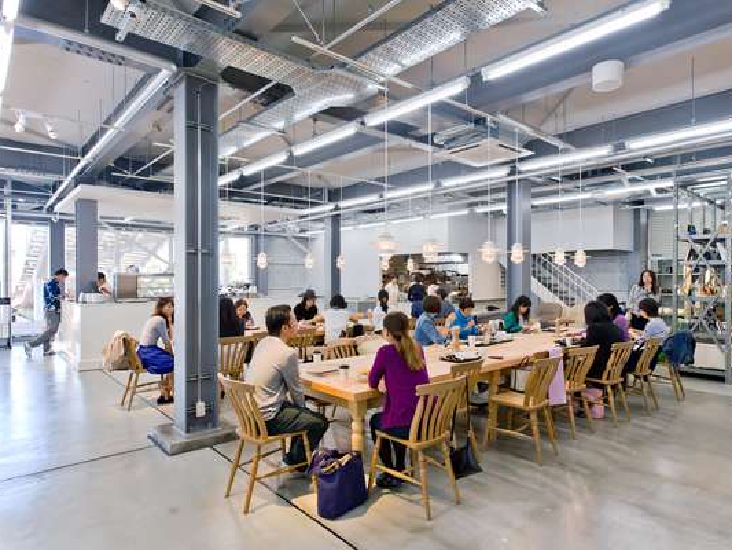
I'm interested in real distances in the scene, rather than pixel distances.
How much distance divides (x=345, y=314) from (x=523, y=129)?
3.35 metres

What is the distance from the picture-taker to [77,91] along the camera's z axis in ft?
19.5

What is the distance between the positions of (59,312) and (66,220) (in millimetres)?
4907

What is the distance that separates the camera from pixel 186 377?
4077 millimetres

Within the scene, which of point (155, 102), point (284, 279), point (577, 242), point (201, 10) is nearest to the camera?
point (201, 10)

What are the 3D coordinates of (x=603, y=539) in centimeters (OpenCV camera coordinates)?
(134, 149, 255)

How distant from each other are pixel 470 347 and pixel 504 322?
206 centimetres

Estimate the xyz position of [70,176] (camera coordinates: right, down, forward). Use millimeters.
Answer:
(-4935, -1646, 7913)

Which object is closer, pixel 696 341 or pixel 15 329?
pixel 696 341

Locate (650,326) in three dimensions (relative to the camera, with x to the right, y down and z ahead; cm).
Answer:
(335, 61, 529)

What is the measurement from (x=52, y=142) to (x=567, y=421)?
30.0ft

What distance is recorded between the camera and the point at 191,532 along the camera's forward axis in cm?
271

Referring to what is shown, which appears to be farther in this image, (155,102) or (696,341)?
(696,341)

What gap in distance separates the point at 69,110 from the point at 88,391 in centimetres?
388

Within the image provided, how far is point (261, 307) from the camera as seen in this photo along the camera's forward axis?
31.9ft

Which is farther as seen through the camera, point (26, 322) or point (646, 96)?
point (26, 322)

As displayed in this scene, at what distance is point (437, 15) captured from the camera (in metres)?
3.10

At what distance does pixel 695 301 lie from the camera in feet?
22.2

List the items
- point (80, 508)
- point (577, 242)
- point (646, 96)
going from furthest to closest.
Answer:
point (577, 242) → point (646, 96) → point (80, 508)

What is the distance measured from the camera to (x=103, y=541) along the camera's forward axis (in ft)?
8.71

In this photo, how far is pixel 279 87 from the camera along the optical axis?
5.17 metres

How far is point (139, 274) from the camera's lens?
8689 mm

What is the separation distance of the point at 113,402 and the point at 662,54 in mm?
6669
